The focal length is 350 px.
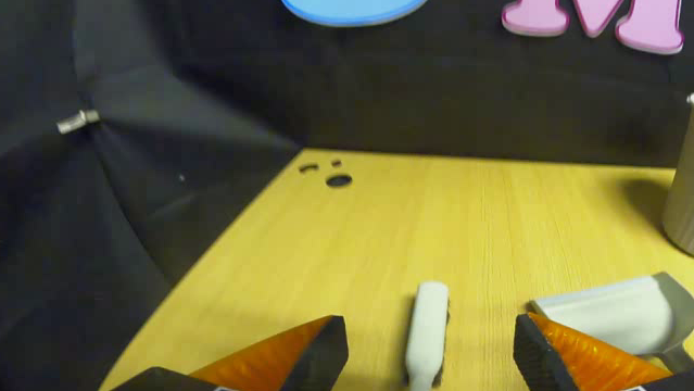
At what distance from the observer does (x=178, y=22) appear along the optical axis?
0.577 metres

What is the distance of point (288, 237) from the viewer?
601mm

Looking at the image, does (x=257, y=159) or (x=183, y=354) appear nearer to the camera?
(x=183, y=354)

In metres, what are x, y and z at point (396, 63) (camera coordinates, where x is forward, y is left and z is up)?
(0.564, -0.080, 0.262)

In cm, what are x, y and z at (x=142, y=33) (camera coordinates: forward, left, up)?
(57.9, 46.8, 36.7)

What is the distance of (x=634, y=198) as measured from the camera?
0.495m

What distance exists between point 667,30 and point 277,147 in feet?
2.717

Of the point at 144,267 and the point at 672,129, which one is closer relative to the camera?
the point at 672,129

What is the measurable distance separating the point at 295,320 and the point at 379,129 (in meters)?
0.450

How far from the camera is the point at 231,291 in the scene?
0.497m

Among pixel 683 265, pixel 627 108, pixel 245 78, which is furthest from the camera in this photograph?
pixel 245 78

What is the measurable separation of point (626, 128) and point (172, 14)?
961 millimetres

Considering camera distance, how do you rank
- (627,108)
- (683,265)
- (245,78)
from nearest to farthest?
1. (683,265)
2. (627,108)
3. (245,78)

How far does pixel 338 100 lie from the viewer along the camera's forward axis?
0.653 m

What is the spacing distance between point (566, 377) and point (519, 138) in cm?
61.5

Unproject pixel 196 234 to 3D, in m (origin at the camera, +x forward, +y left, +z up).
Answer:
(0.862, 0.406, -0.120)

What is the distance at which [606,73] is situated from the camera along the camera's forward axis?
44.3 cm

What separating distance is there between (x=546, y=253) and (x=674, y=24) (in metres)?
0.503

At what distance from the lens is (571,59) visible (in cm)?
45.1

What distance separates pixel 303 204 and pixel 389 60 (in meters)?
0.346

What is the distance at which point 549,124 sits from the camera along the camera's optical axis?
55.5 cm

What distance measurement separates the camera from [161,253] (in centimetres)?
78.8

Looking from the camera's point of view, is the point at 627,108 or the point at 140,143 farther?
the point at 140,143
